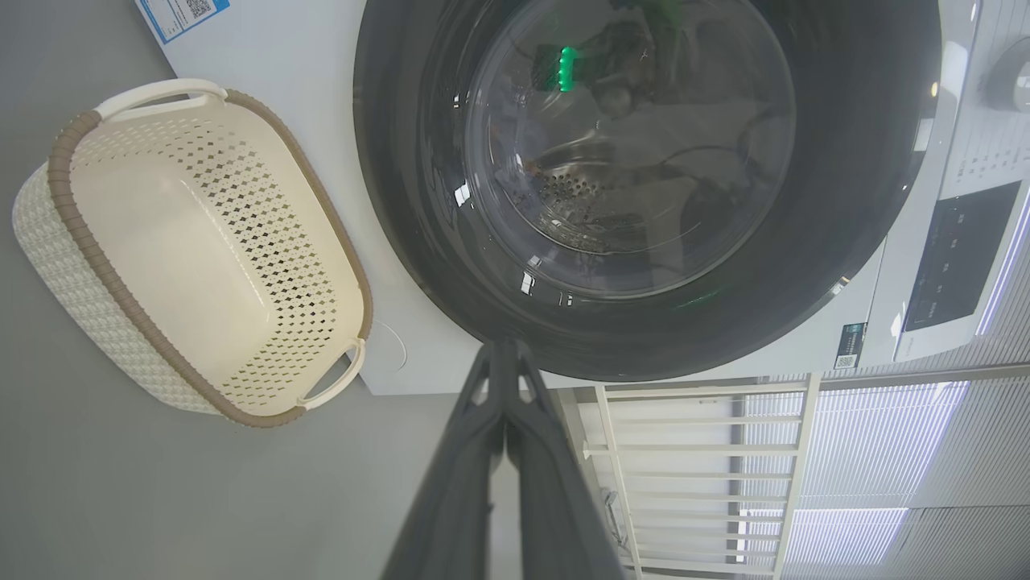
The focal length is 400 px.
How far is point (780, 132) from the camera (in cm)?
31.2
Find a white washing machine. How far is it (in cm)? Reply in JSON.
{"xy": [692, 190], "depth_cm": 36.2}
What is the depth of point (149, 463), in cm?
33.3
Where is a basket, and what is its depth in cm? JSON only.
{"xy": [183, 240], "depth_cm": 40.5}
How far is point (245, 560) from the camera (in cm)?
39.2
